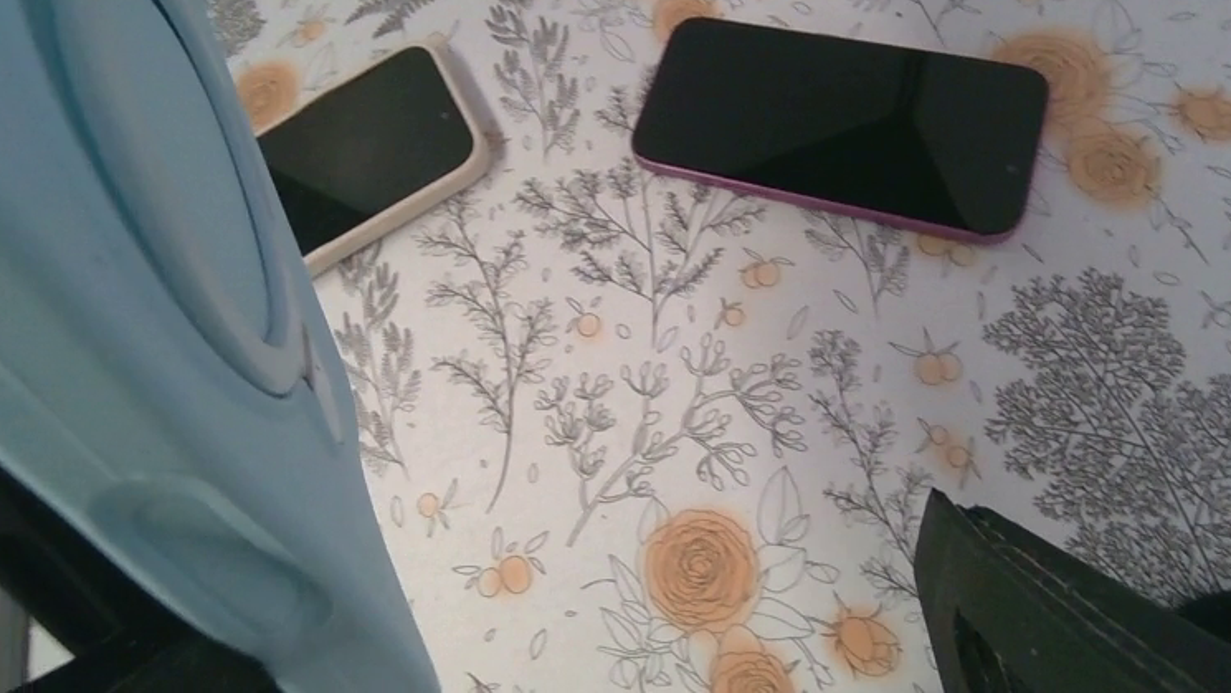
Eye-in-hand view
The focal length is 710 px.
Tell me how far into the scene the magenta-edged phone at column 841, row 121 sits, measured from the camera. Answer in a sentence. It's about 26.8 centimeters away.
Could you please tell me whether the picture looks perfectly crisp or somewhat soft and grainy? The picture looks somewhat soft and grainy.
What's the camera depth reading for the beige-cased phone at column 372, row 149? Tell me briefly. 30.2 centimeters from the camera.
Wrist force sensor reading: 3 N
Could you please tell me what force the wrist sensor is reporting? It reports 3 N.
Give me the longest visible dimension of the magenta-edged phone at column 841, row 121. Tell me briefly. 14.6 centimeters or so.
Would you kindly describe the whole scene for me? Two phones with dark screens lie on a pale surface printed with grey plant drawings and orange flowers. A large light blue plastic part fills the left side of the view, and a dark, pointed part reaches in from the lower right.
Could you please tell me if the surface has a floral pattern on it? Yes, the surface has a floral pattern.
Quick check: how far is the beige-cased phone at column 372, row 149 from the magenta-edged phone at column 841, row 121? Tell me briefly. approx 19.3 centimeters
